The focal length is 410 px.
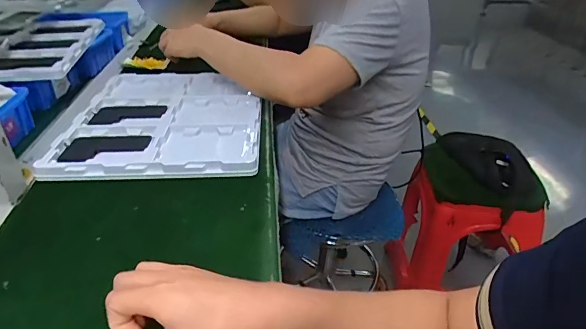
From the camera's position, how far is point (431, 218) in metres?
1.00

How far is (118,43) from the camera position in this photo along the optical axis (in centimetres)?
88.5

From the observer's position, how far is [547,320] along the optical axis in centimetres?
26.1

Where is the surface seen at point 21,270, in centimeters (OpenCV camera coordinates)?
(-26.3, 10.2, 39.3)

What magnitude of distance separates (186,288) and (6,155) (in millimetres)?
311

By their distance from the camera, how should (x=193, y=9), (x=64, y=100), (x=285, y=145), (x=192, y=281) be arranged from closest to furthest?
(x=192, y=281) < (x=64, y=100) < (x=285, y=145) < (x=193, y=9)

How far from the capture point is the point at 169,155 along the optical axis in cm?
53.6

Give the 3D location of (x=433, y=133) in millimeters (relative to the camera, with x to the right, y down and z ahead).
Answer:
(675, -147, 1951)

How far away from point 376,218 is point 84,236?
657mm

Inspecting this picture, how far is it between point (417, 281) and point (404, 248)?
0.25 metres

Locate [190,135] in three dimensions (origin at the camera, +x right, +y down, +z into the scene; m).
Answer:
(-0.147, -0.042, 0.582)

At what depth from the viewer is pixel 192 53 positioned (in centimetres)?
72.5

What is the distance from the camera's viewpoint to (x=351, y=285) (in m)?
1.17

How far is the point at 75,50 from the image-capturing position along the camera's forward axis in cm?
69.7

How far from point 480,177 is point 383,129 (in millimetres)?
345

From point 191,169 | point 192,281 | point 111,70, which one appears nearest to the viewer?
point 192,281

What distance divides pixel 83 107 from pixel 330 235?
55.4 cm

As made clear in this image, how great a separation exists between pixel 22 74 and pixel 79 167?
0.23 metres

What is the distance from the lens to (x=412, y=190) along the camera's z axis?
1.16 meters

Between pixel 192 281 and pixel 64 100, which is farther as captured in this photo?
pixel 64 100

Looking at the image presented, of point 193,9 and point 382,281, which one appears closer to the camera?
point 382,281

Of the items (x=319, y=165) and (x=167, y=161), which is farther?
(x=319, y=165)

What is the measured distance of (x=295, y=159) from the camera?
0.90 meters
